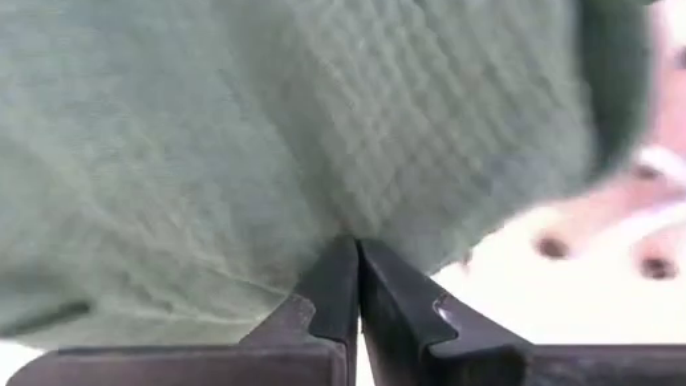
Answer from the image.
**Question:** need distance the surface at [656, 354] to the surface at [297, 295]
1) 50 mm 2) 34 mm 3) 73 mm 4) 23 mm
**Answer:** 1) 50 mm

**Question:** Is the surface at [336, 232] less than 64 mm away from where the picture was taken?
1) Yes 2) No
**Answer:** 2) No

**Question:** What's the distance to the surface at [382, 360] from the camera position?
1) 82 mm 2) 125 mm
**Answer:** 1) 82 mm

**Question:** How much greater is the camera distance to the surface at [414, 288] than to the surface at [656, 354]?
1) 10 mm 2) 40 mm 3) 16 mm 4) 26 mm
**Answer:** 2) 40 mm

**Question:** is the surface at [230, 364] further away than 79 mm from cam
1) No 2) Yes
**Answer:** 1) No

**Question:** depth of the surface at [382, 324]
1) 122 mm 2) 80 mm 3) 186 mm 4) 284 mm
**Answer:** 2) 80 mm

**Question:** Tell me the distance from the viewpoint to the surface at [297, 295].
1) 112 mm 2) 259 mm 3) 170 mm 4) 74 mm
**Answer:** 4) 74 mm

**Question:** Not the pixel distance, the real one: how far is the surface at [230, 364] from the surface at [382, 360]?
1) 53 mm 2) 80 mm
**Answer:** 1) 53 mm

